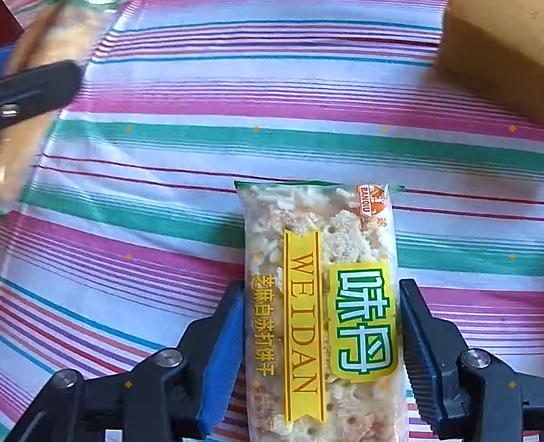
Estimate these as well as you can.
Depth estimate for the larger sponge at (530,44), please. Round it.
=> around 10cm
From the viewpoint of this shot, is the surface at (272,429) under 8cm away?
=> no
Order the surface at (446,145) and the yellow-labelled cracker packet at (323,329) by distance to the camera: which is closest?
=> the yellow-labelled cracker packet at (323,329)
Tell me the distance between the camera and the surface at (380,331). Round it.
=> around 10cm
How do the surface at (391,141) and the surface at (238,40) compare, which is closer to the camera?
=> the surface at (391,141)
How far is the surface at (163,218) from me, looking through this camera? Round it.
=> around 15cm
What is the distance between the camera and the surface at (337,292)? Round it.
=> around 11cm
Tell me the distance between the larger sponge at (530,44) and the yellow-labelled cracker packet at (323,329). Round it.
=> around 13cm
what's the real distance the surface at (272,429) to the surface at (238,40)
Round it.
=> around 19cm
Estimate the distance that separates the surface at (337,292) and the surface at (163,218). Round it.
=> around 8cm
